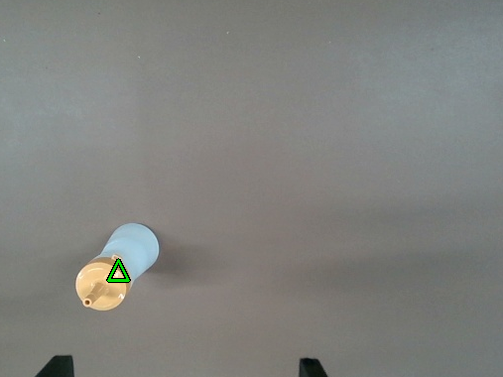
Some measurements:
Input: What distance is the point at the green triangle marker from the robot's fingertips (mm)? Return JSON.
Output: {"result_mm": 248}
